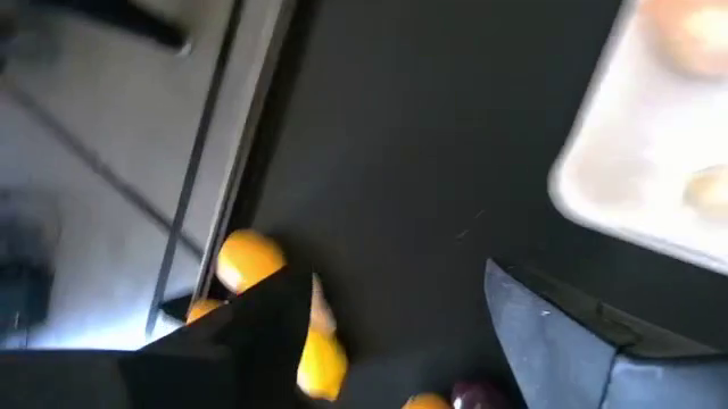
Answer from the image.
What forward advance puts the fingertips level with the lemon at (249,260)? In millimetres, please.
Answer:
227 millimetres
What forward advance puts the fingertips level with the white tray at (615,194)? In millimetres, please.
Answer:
138 millimetres
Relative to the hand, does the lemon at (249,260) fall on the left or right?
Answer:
Left
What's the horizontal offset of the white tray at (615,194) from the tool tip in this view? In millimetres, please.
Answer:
157 millimetres right
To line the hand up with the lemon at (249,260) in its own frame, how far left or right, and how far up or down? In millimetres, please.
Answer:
127 millimetres left / 117 millimetres down
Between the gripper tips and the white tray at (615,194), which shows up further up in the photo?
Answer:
The white tray at (615,194)
